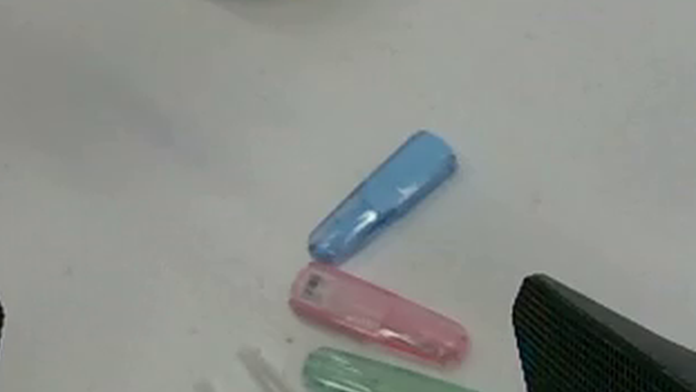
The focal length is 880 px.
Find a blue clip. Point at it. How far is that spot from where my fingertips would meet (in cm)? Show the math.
Where the fingertips would meet: pixel (255, 283), depth: about 14.9 cm
Blue clip: pixel (421, 162), depth: about 42.9 cm
Ahead = object depth - fingertip depth = 42.9 - 14.9 = 28.0 cm
Right of the fingertips: about 7.8 cm
Down from the fingertips: about -2.5 cm
Distance = sqrt(ahead^2 + right^2 + down^2) = sqrt(28.0^2 + 7.8^2 + (-2.5)^2) = 29.2 cm
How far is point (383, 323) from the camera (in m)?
0.395
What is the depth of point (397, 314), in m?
0.396
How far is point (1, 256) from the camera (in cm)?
49.9
